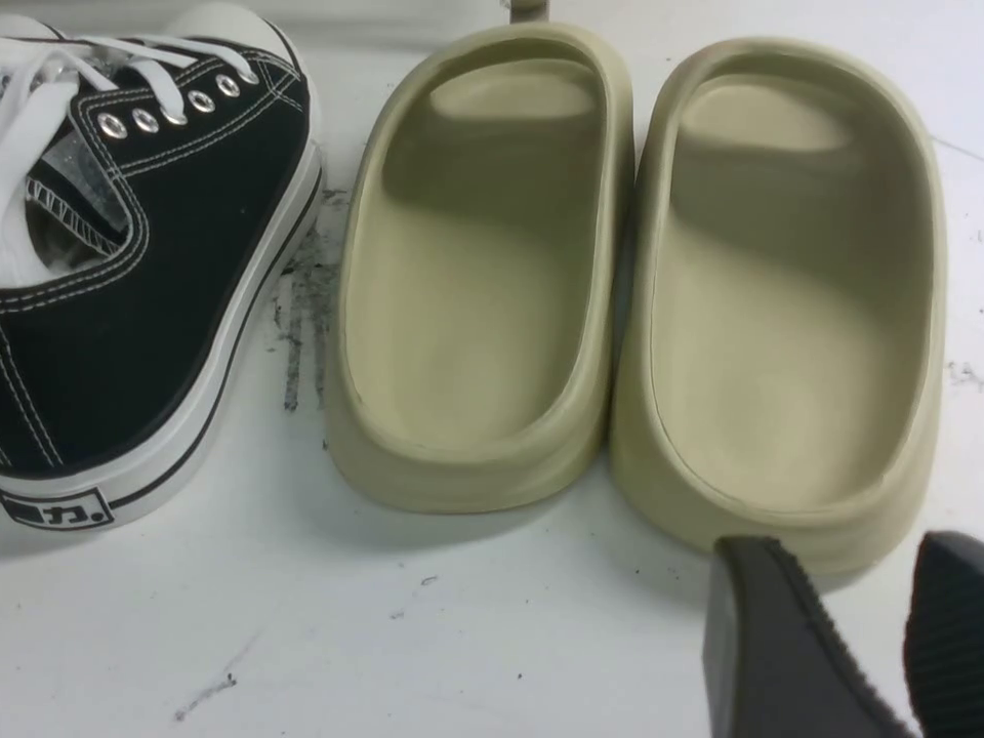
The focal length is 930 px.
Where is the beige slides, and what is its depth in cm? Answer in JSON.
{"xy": [646, 279], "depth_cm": 30.8}
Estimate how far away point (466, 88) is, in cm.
37.9
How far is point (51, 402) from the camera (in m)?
0.29
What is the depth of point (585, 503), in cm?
32.2
